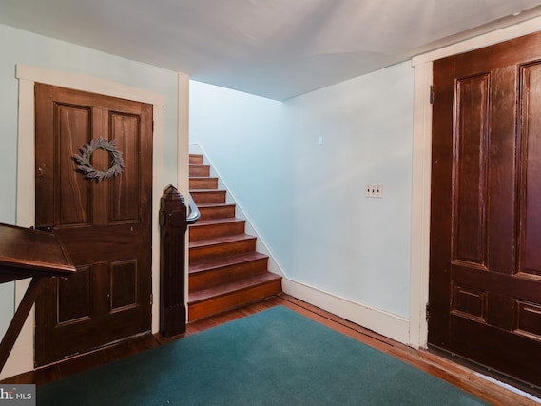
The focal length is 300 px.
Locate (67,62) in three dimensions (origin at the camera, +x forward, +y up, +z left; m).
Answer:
(2.11, 0.98, 1.42)

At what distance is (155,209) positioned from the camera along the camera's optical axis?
2.54 m

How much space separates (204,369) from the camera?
6.69 feet

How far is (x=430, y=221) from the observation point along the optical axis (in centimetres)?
225

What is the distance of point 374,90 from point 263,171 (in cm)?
166

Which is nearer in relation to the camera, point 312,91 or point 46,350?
point 46,350

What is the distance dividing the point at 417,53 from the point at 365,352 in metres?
2.27

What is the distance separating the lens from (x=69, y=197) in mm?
2140

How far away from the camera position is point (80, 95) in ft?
7.04

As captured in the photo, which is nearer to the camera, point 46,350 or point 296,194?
point 46,350

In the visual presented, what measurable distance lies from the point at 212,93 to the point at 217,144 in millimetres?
781

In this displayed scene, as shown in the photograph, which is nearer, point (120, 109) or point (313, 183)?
point (120, 109)

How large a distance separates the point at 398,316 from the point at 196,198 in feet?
9.35

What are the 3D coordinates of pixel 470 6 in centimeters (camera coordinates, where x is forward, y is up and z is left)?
(162, 108, -109)

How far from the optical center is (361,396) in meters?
1.78

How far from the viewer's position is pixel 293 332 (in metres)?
2.54

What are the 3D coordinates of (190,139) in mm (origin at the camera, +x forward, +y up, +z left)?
(5200, 1104, 1381)

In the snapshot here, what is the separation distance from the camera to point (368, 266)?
2.66 metres

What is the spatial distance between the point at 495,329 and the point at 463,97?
1.57 metres

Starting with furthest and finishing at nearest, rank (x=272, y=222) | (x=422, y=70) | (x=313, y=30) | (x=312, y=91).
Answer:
(x=272, y=222)
(x=312, y=91)
(x=422, y=70)
(x=313, y=30)

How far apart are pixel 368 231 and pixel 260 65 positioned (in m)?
1.68

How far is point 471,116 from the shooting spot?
2035 millimetres

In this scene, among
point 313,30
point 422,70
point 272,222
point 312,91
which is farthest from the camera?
point 272,222
